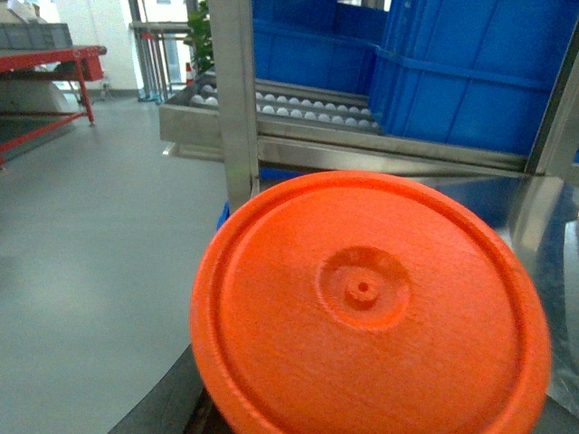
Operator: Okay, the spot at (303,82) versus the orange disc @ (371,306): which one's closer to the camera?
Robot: The orange disc @ (371,306).
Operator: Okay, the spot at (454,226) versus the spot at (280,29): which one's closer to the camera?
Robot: The spot at (454,226).
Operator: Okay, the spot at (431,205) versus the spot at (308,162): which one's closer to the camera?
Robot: The spot at (431,205).
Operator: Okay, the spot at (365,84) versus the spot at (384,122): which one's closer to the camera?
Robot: The spot at (384,122).
